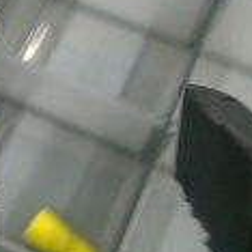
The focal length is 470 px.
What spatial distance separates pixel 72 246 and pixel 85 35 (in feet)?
0.271

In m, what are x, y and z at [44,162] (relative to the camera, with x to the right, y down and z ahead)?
(-0.030, 0.013, 0.171)

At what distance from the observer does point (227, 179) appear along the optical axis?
3.38 inches

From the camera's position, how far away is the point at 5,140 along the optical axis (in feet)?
0.563

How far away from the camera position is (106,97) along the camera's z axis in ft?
0.456

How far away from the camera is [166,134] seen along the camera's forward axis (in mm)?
139

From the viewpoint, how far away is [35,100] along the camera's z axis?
164 millimetres

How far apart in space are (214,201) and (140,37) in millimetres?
110

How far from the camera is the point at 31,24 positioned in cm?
18.6

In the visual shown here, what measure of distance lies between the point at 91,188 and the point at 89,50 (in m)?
0.055

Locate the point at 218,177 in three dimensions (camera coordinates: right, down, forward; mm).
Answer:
(16, 9, 89)

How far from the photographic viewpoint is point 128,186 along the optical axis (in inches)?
6.77

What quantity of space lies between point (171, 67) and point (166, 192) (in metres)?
0.048

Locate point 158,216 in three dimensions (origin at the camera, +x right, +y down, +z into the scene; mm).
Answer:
(10, 31, 170)

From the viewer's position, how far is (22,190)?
6.59 inches

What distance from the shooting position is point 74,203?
16.8 centimetres

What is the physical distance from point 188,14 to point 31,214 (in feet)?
0.295

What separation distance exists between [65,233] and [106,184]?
25mm
